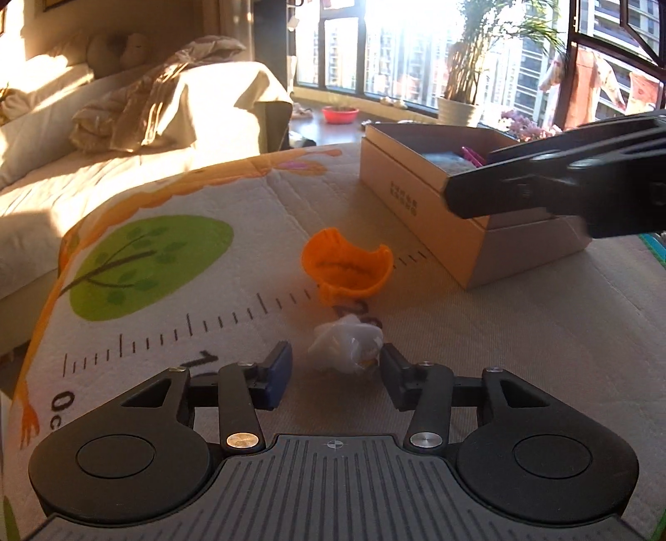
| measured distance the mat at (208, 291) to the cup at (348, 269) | 97 mm. |
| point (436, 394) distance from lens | 80 mm. |
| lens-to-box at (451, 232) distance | 211 mm. |
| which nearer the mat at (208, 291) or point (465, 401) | Point (465, 401). |
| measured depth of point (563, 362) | 159 mm. |
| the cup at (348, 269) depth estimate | 203 mm. |
